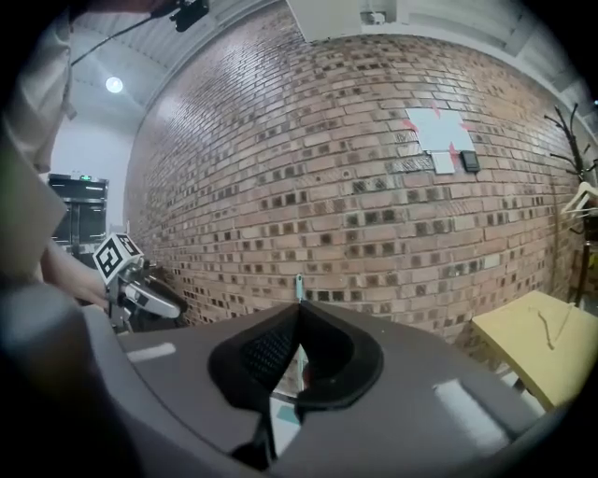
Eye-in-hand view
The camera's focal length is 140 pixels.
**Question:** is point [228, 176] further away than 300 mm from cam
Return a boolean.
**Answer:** True

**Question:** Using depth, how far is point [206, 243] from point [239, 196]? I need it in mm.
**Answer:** 392

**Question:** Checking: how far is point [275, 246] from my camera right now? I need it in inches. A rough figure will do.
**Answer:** 25

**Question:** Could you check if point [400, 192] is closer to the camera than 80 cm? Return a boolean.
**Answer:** True

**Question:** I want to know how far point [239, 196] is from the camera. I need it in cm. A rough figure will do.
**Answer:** 70

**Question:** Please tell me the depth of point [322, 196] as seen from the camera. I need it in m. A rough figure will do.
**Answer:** 0.55

